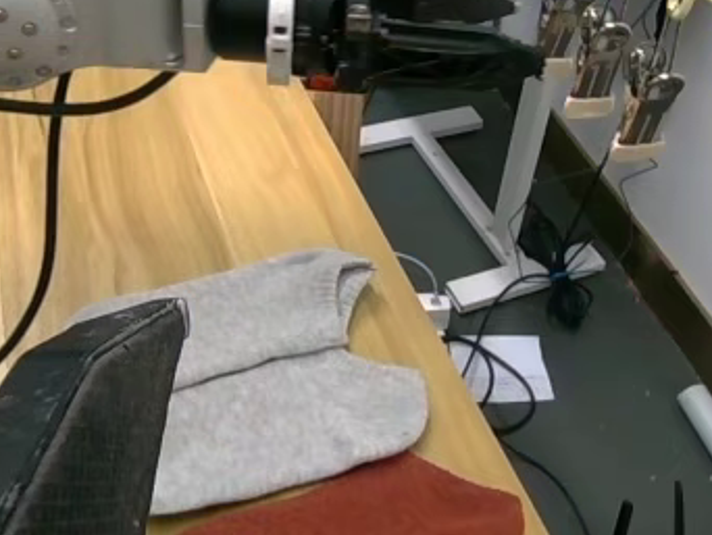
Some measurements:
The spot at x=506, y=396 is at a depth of 49.3 inches.
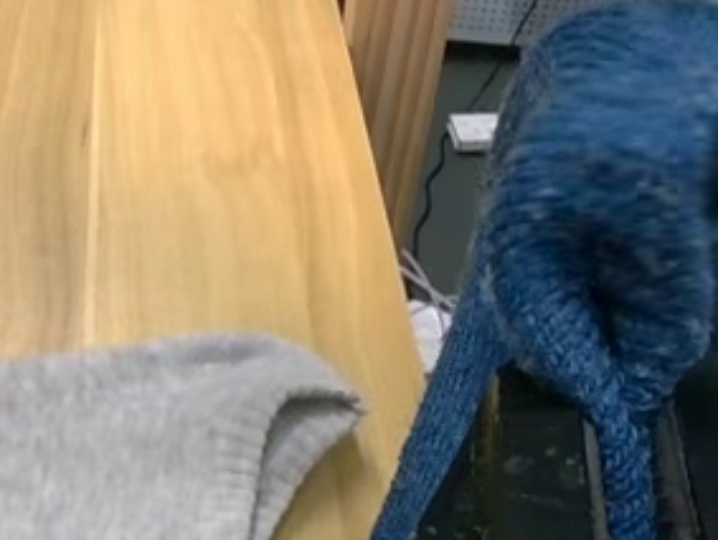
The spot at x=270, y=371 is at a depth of 11.1 inches.
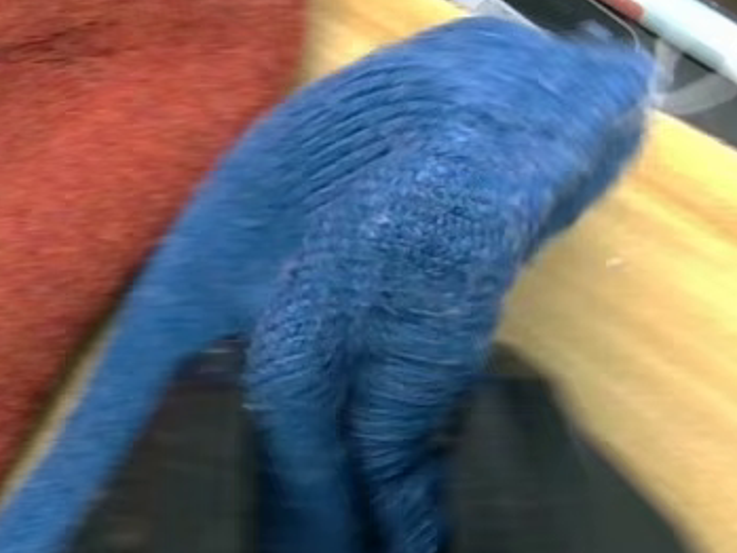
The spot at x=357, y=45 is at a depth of 4.6 inches.
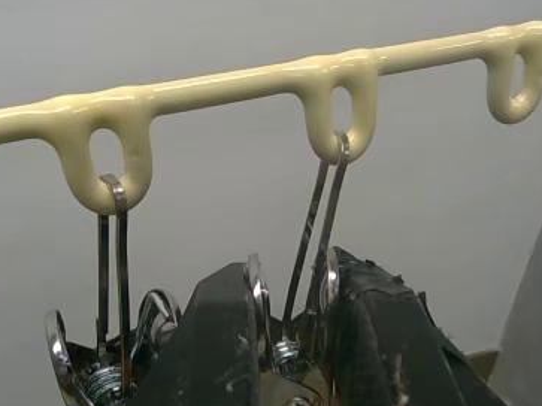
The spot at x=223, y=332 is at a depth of 3.0 inches.
